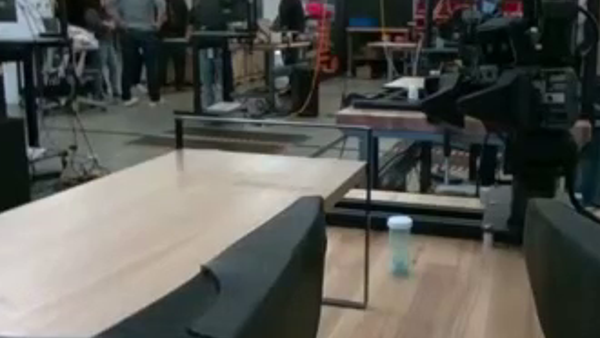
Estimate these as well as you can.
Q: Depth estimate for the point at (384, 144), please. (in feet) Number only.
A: 6.7
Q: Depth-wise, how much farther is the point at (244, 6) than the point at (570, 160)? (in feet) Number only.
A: 13.2
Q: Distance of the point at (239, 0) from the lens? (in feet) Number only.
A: 15.4
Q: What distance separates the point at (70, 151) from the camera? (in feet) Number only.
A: 12.3
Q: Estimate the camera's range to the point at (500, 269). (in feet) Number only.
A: 2.1
